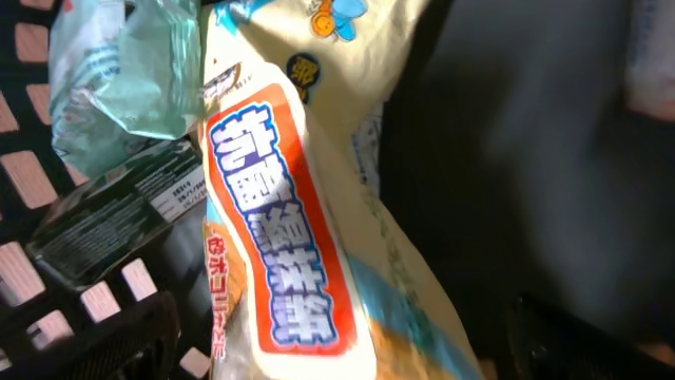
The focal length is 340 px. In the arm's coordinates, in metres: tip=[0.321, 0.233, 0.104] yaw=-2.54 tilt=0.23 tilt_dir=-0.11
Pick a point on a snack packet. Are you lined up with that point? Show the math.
Snack packet: pixel (276, 232)
Where the gripper would land: (340, 299)
Gap right in the picture: about -0.024 m
Gap up in the picture: about 0.015 m
Picture right, in the arm's axes = (cos(yaw), sin(yaw)) = (cos(-2.54), sin(-2.54)) = (-0.824, -0.566)
Picture up, in the arm's axes = (-sin(yaw), cos(yaw)) = (0.566, -0.824)
Move = gap right * picture right + gap up * picture up = -0.024 * (-0.824, -0.566) + 0.015 * (0.566, -0.824) = (0.028, 0.001) m
Target = tip + move = (0.321, 0.233) + (0.028, 0.001) = (0.349, 0.234) m
Distance to move = sqrt(0.028^2 + 0.001^2) = 0.028 m
Lined up (within 0.02 m)? 0.028 >= 0.02, so no
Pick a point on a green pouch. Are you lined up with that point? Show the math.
Green pouch: pixel (137, 74)
Where the gripper would land: (340, 299)
Gap right in the picture: about -0.064 m
Gap up in the picture: about 0.064 m
Picture right, in the arm's axes = (cos(yaw), sin(yaw)) = (cos(-2.54), sin(-2.54)) = (-0.824, -0.566)
Picture up, in the arm's axes = (-sin(yaw), cos(yaw)) = (0.566, -0.824)
Move = gap right * picture right + gap up * picture up = -0.064 * (-0.824, -0.566) + 0.064 * (0.566, -0.824) = (0.089, -0.017) m
Target = tip + move = (0.321, 0.233) + (0.089, -0.017) = (0.410, 0.216) m
Distance to move = sqrt(0.089^2 + (-0.017)^2) = 0.091 m
Lined up (within 0.02 m)? 0.091 >= 0.02, so no
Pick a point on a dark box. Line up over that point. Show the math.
Dark box: pixel (116, 216)
Where the gripper would land: (340, 299)
Gap right in the picture: about -0.085 m
Gap up in the picture: about 0.014 m
Picture right, in the arm's axes = (cos(yaw), sin(yaw)) = (cos(-2.54), sin(-2.54)) = (-0.824, -0.566)
Picture up, in the arm's axes = (-sin(yaw), cos(yaw)) = (0.566, -0.824)
Move = gap right * picture right + gap up * picture up = -0.085 * (-0.824, -0.566) + 0.014 * (0.566, -0.824) = (0.078, 0.037) m
Target = tip + move = (0.321, 0.233) + (0.078, 0.037) = (0.399, 0.270) m
Distance to move = sqrt(0.078^2 + 0.037^2) = 0.086 m
Lined up already (within 0.02 m)? 0.086 >= 0.02, so no
